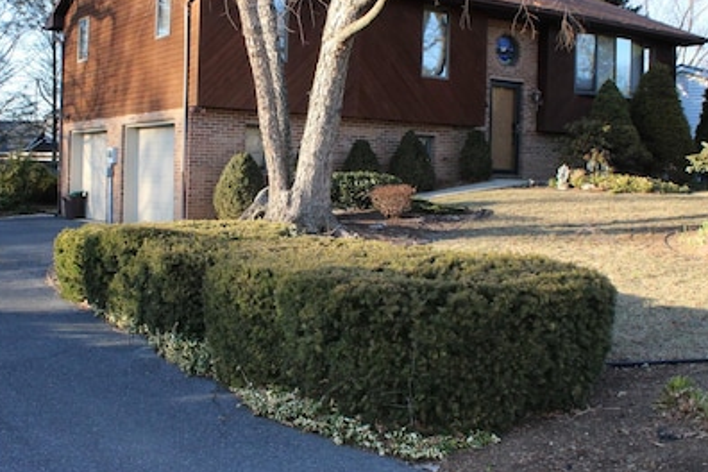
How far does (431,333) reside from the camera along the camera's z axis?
4.79 meters

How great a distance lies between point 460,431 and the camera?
4943 mm

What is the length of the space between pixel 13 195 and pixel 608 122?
1520 cm

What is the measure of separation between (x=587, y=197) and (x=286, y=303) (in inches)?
496

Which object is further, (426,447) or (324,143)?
(324,143)

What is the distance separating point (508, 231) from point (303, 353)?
7.92 meters

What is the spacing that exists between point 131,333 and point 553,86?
16.7 m

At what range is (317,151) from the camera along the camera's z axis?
10.8 m

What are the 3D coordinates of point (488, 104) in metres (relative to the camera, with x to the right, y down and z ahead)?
(3.35, -3.29, 20.94)

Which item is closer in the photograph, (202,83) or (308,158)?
(308,158)

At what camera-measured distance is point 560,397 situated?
5.28 m

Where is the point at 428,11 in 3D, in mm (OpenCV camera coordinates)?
(1711, -5203, 19243)

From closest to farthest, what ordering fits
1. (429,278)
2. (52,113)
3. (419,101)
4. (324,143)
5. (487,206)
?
(429,278), (324,143), (487,206), (419,101), (52,113)

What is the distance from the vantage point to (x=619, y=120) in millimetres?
20290

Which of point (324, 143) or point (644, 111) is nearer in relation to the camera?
point (324, 143)

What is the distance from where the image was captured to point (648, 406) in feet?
17.6

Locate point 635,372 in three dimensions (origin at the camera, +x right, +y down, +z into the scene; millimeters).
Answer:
(1989, 965, 6140)

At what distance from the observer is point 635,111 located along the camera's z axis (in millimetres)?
22007

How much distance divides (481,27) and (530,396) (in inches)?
653

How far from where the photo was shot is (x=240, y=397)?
565 cm

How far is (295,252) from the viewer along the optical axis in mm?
6380

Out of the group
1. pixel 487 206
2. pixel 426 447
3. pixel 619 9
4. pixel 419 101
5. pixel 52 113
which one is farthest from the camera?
pixel 52 113

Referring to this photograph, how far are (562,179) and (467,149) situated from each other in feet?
7.62
